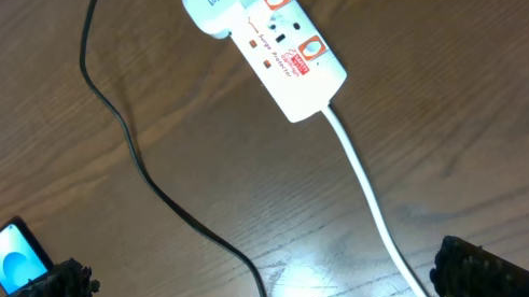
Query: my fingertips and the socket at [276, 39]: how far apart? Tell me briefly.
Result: The gap from the gripper tips to the socket at [276, 39] is around 255 millimeters.
